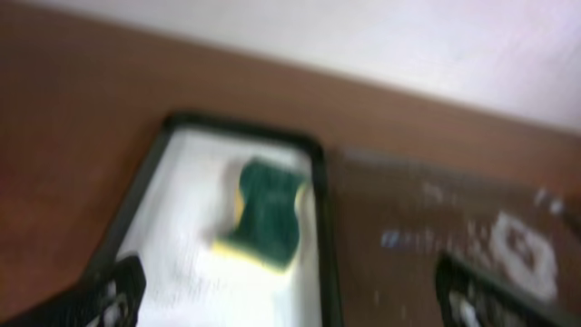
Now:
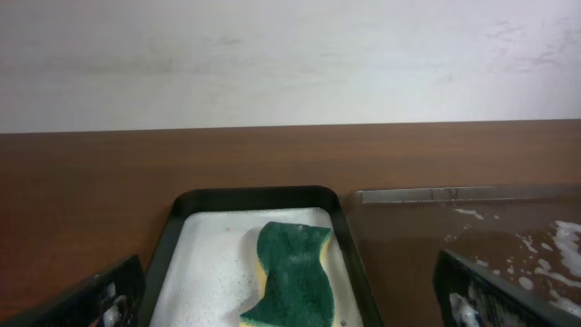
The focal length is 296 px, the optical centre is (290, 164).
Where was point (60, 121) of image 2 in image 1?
out of view
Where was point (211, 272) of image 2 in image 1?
[192, 191]
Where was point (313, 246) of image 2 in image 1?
[291, 191]
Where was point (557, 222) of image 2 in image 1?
[501, 213]
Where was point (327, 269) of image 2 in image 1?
[298, 213]
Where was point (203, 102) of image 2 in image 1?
[208, 12]
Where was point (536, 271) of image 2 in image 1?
[468, 248]
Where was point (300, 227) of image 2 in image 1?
[283, 173]
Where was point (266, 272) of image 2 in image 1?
[244, 203]
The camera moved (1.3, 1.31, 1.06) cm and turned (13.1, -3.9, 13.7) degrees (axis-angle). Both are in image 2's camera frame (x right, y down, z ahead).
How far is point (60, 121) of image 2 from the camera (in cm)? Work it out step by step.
Match in image 1: out of view, so can't triangulate
Depth ≈ 58.5 cm
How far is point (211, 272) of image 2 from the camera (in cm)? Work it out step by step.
Match in image 1: (192, 191)
Lens distortion: small
Corrected for the turn = (192, 191) rotated by (-13.1, 3.9, -13.7) degrees = (227, 282)
Disparity in x = 227 - 211 = 16 px
Pixels from centre = 227 - 290 = -63 px
Depth = (focal length * move right - pixels from centre * move ahead) / disparity = (296 * 1.3 - (-63) * 1.06) / 16 = (384.8 - (-66.78)) / 16 = 451.58 / 16 = 28.2 cm
